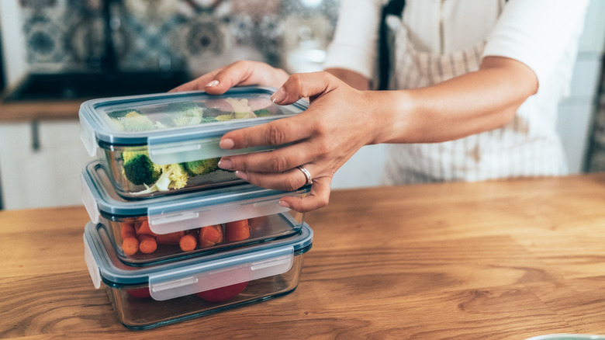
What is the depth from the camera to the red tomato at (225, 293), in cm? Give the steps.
Opposite edges: (197, 295), (248, 283)
Real size across the line of sight ≈ 7.3 cm
Size in the image = sqrt((248 - 197)^2 + (295 - 283)^2) = 52 px
Focal length ≈ 480 px
Distance from the camera = focal length * real size / size in the image = 480 * 7.3 / 52 = 67.4 cm
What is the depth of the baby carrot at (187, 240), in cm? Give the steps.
Opposite edges: (189, 232), (189, 251)
Real size across the line of sight ≈ 2.5 cm
Size in the image = 251 - 232 = 19 px
Distance from the camera = focal length * real size / size in the image = 480 * 2.5 / 19 = 63.2 cm
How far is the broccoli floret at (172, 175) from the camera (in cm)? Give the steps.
Opposite edges: (157, 180), (188, 180)
Real size across the line of sight ≈ 3.8 cm
Size in the image = 188 - 157 = 31 px
Distance from the camera = focal length * real size / size in the image = 480 * 3.8 / 31 = 58.8 cm
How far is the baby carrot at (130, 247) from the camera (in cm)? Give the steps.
Opposite edges: (130, 237), (130, 255)
Real size across the line of sight ≈ 2.3 cm
Size in the image = 255 - 237 = 18 px
Distance from the camera = focal length * real size / size in the image = 480 * 2.3 / 18 = 61.3 cm
